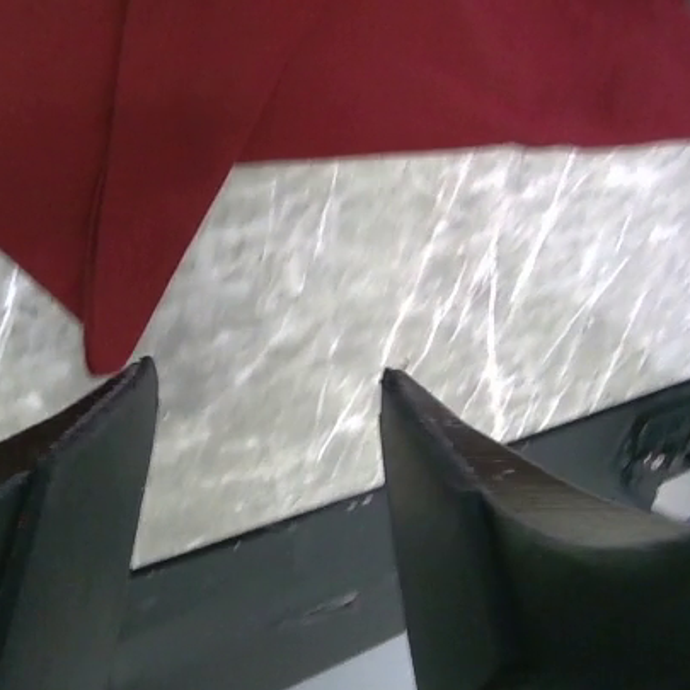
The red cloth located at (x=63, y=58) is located 6.3 in from the end effector's fingertips.
